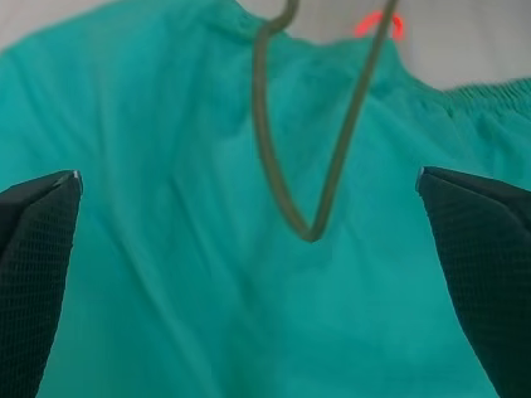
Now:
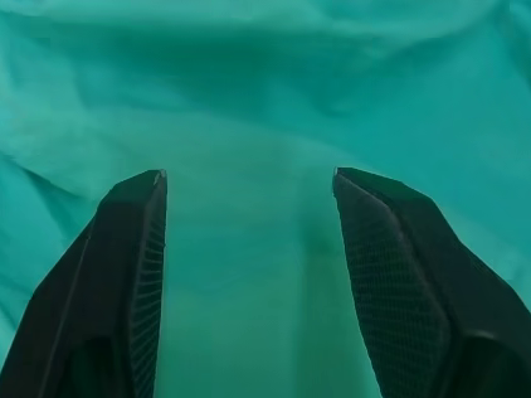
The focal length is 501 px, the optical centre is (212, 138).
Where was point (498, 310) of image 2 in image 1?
on the gripper
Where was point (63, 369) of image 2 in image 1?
on the gripper
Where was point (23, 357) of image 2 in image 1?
on the gripper
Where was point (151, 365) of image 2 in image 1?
on the gripper
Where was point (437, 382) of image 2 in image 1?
on the gripper
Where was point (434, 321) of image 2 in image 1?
on the gripper
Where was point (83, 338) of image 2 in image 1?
on the gripper
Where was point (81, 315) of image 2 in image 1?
on the gripper
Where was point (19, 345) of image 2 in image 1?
on the gripper
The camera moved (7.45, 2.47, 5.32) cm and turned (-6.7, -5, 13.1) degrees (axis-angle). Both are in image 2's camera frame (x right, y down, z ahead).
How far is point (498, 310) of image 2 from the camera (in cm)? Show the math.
In image 1: it moves with the camera, so can't triangulate
Depth by eye: about 6.2 cm
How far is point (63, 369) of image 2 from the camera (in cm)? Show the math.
In image 1: it moves with the camera, so can't triangulate
Depth by eye: about 5.8 cm
